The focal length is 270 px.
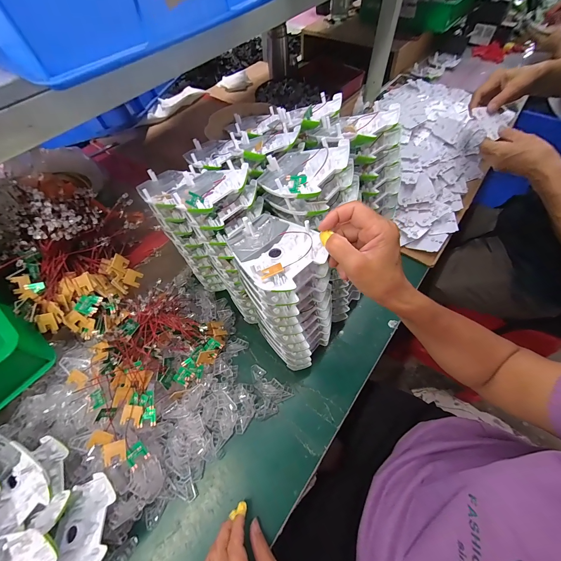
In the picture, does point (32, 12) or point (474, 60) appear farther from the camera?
point (474, 60)

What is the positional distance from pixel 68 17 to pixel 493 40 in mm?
1682

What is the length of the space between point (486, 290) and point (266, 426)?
644 millimetres

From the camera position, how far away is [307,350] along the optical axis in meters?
0.419

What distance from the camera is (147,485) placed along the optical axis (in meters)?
0.359

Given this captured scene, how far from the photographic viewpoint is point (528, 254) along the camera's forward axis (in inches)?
25.25

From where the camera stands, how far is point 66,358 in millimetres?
390

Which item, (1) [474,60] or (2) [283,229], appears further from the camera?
(1) [474,60]

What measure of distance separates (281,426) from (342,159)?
0.398m

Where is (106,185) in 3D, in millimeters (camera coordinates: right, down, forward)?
(-389, -213, 598)

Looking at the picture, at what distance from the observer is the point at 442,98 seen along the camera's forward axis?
2.645 feet

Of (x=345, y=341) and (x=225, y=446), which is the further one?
(x=345, y=341)

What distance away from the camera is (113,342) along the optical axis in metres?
0.405

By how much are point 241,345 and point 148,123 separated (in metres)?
0.669

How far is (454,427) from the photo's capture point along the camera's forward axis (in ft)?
1.462

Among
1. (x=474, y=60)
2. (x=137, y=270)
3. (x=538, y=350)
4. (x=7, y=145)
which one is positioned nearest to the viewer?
(x=7, y=145)

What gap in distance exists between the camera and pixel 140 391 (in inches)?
15.04

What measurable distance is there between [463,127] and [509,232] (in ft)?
0.997

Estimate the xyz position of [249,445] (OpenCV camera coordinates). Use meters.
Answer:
(-0.048, 0.257, 0.415)

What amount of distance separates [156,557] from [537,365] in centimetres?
52.3

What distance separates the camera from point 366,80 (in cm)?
88.0

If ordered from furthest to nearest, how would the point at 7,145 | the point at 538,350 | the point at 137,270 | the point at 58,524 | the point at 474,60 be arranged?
the point at 474,60, the point at 538,350, the point at 137,270, the point at 58,524, the point at 7,145

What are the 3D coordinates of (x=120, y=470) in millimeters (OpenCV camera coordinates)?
(-215, 254, 358)
